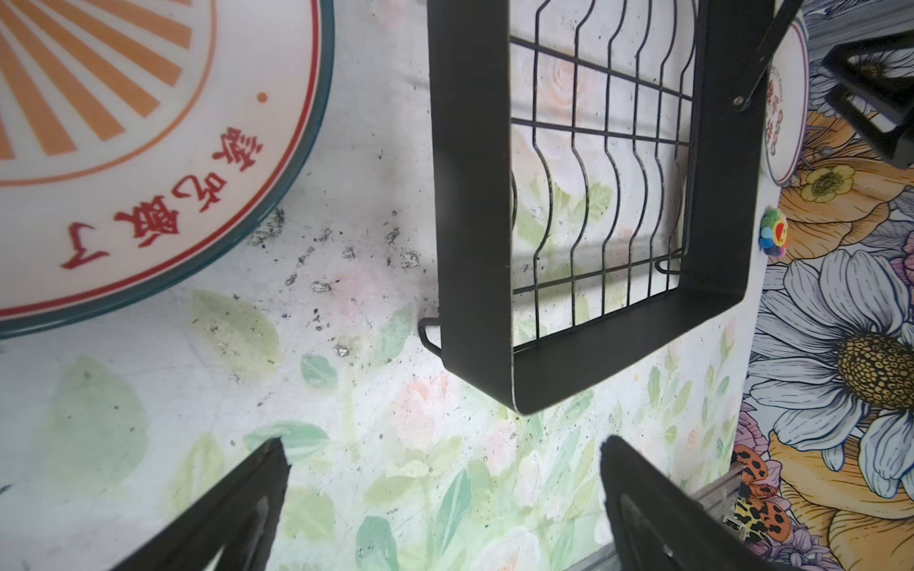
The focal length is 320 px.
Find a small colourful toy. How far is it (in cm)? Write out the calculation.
Location: (772, 232)
Edge pixels: (773, 209), (773, 256)
Apparent span = 256 − 209 = 47 px
Actual span ≈ 7.0 cm
Distance from the camera = focal length × actual span ÷ apparent span = 320 × 7.0 ÷ 47 = 47.7 cm
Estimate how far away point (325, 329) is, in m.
0.156
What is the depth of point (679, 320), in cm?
22.5
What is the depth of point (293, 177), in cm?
11.9
